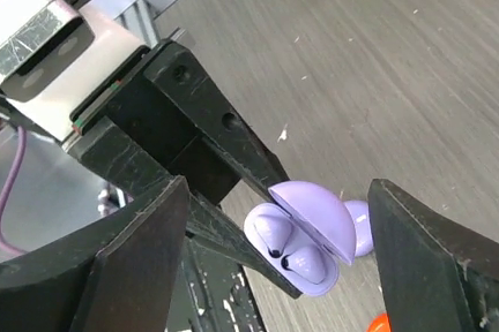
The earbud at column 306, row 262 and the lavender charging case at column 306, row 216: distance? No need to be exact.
2 cm
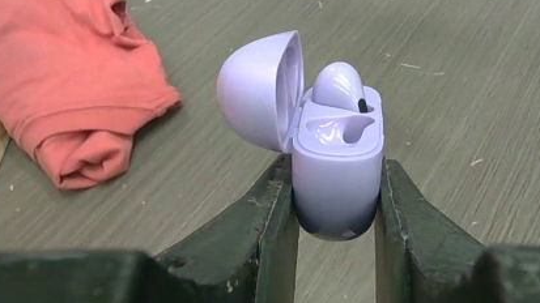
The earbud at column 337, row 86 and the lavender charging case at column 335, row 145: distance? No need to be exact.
2 cm
